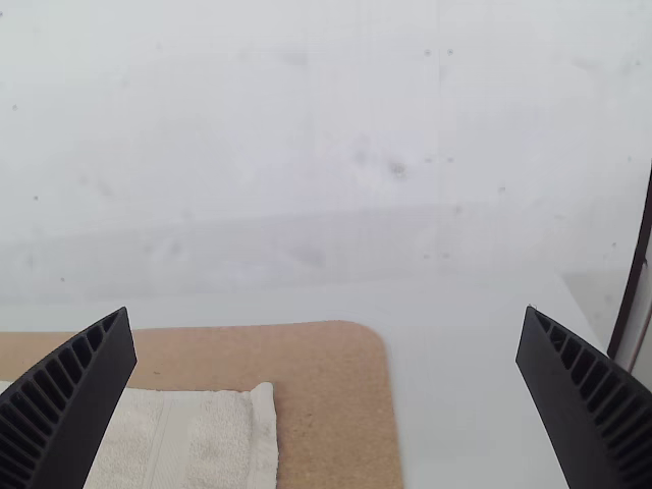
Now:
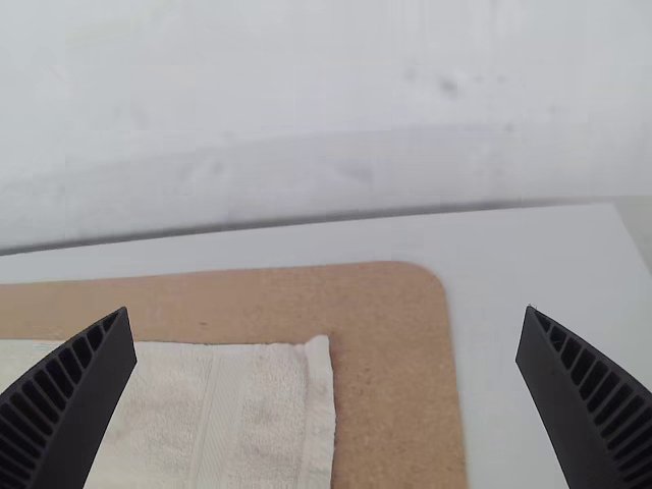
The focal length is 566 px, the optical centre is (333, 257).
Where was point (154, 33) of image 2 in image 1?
[122, 107]
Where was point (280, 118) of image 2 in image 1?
[237, 199]
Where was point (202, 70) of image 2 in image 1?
[165, 148]
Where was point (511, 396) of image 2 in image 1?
[449, 437]
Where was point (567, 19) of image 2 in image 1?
[515, 98]
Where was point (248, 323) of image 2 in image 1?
[198, 373]
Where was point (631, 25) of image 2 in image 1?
[579, 100]
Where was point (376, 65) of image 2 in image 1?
[329, 148]
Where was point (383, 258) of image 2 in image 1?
[327, 319]
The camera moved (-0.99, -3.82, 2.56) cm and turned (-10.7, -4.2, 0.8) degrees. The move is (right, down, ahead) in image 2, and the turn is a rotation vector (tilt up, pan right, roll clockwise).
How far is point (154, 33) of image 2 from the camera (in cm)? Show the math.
In image 1: (122, 107)
Lens distortion: too large to triangulate
Depth ≈ 63.3 cm
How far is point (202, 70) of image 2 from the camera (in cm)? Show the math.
In image 1: (165, 148)
Lens distortion: too large to triangulate
Depth ≈ 67.7 cm
